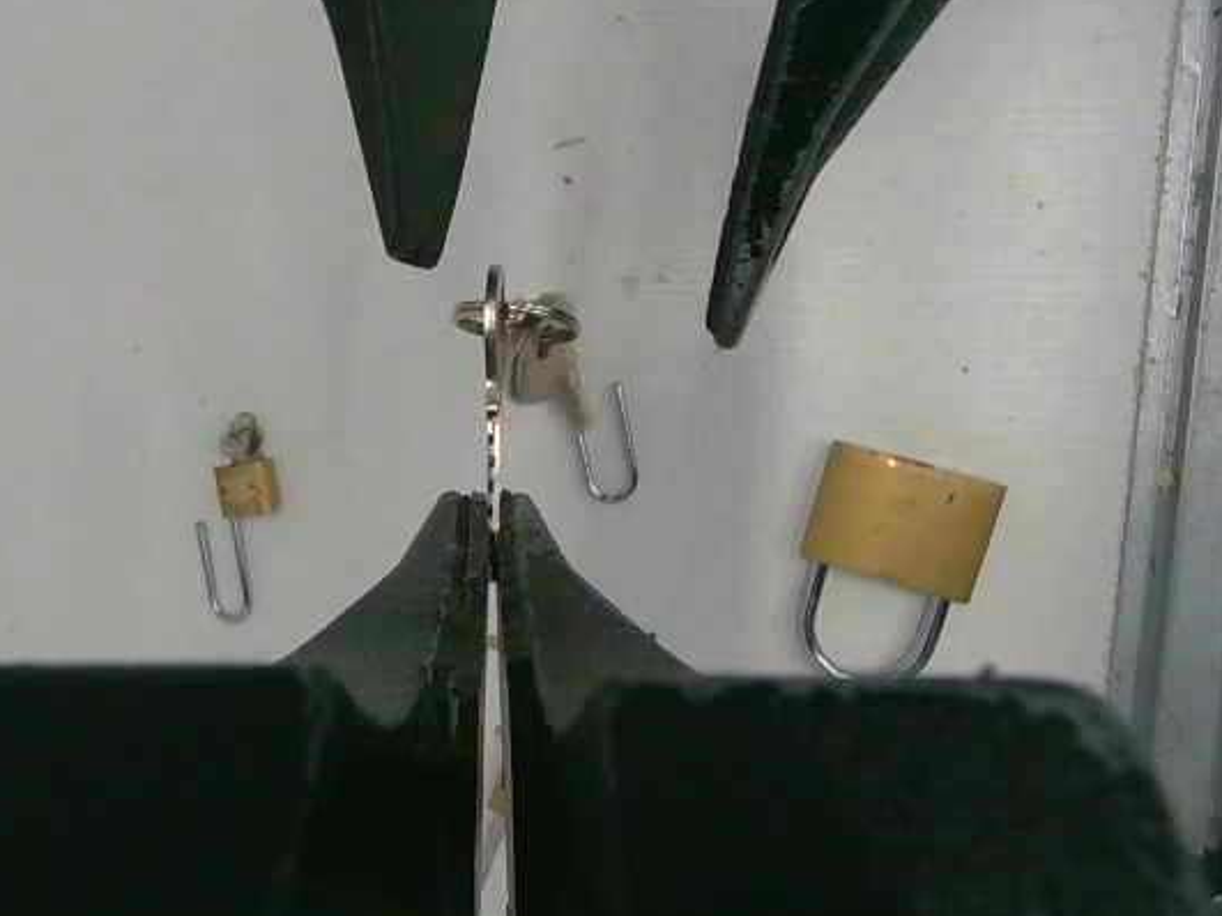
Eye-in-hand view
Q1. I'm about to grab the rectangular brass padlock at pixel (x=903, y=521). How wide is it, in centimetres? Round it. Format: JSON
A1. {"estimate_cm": 7}

